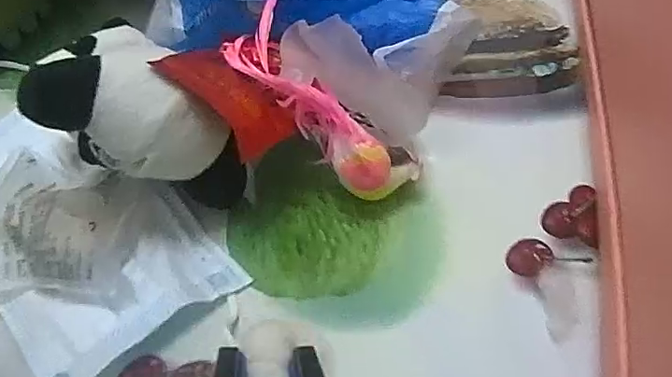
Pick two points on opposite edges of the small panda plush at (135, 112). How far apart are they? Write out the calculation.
Physical size ≈ 9.1 cm
Edge pixels: (62, 58), (243, 191)
Apparent size = √((243 - 62)² + (191 - 58)²) = 225 px
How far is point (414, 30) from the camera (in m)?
0.298
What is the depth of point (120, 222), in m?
0.285
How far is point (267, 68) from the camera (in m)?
0.283
